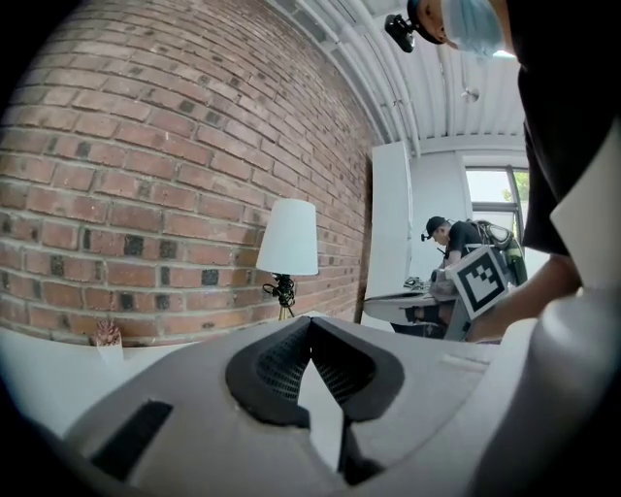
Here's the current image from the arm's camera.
Operator: what depth is pixel <358, 331> at
[1] 6.1 in
[2] 3.2 in
Robot: 2
Operator: distance camera pixel <287, 364>
[1] 3.0 in
[2] 1.9 in
Robot: 1
Operator: Find the distance between the lamp @ <288, 239> and the camera.
[1] 23.1 in
[2] 42.1 in
[3] 12.7 in
[4] 76.8 in
Robot: 3
Operator: Which is farther out, pixel <376, 168> or pixel <237, 268>?
[1] pixel <237, 268>
[2] pixel <376, 168>
Robot: 2
Operator: In terms of distance to the camera, which is greater: pixel <240, 224> or pixel <377, 229>?
[1] pixel <377, 229>
[2] pixel <240, 224>
Robot: 1
Operator: Find the distance between pixel <358, 331> and the lamp @ <288, 239>.
[1] 16.8 in
[2] 10.4 in
Robot: 2
Operator: What's the distance to pixel <351, 133> from the camera position?
[1] 35.2 in
[2] 24.1 in
Robot: 1
Operator: What is the distance between pixel <237, 268> and pixel <377, 229>, measured point to point?
[1] 36.4 in
[2] 160.8 in
[3] 76.5 in
Robot: 1
